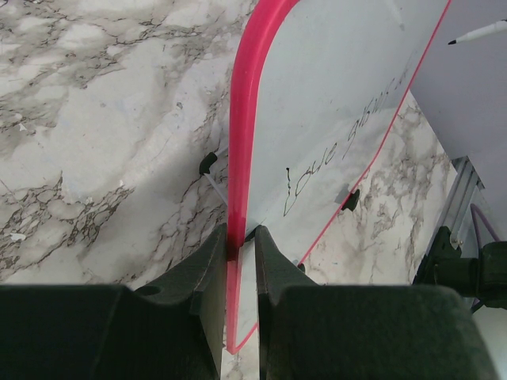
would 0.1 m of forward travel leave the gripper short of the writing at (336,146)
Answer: No
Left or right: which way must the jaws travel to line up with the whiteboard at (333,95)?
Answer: Right
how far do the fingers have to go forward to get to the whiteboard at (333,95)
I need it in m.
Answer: About 0.049 m
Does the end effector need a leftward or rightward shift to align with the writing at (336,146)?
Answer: Right
